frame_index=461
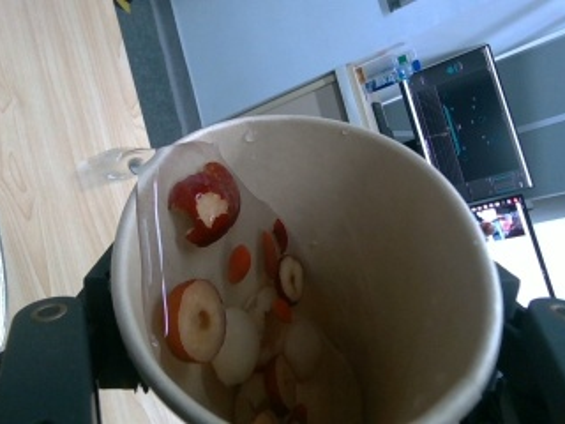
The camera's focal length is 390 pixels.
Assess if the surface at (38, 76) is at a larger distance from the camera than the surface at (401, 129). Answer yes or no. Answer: no
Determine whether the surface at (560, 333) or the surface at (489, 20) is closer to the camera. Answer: The surface at (560, 333) is nearer the lens.
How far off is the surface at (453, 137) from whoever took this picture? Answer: The camera is 1.66 m from the surface at (453, 137).
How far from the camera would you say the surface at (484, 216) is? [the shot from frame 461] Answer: It's about 1.60 m away.
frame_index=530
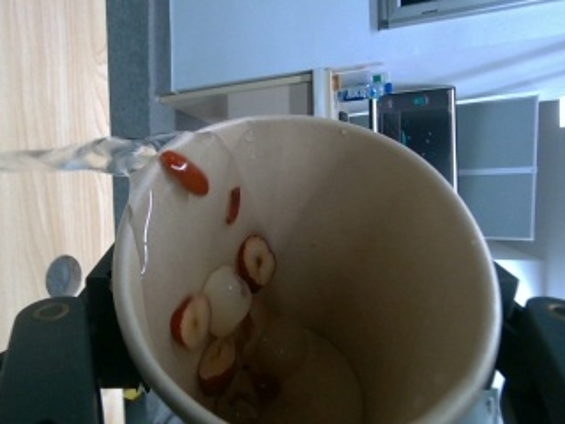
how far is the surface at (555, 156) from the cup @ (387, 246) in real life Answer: They're about 2.58 m apart.
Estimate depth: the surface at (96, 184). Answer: It's 0.44 m away.
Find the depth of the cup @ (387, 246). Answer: It's 0.10 m away.
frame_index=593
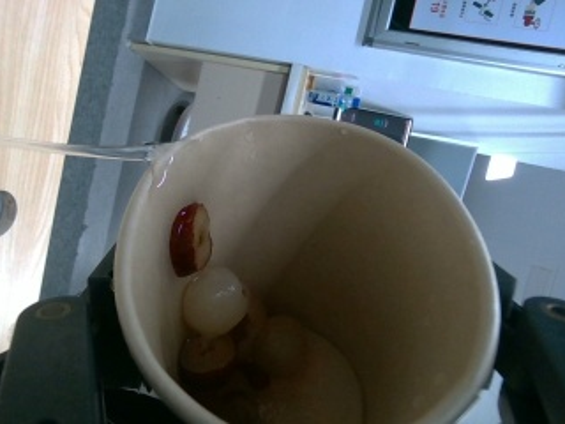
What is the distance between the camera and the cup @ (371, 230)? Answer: It's roughly 0.11 m from the lens.
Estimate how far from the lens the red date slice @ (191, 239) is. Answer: 0.09 m.
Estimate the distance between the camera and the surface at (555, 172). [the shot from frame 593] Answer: About 2.07 m.
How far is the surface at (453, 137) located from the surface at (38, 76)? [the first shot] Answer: It's about 1.61 m.
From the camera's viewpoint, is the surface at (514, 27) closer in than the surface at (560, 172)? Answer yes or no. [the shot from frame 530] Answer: yes
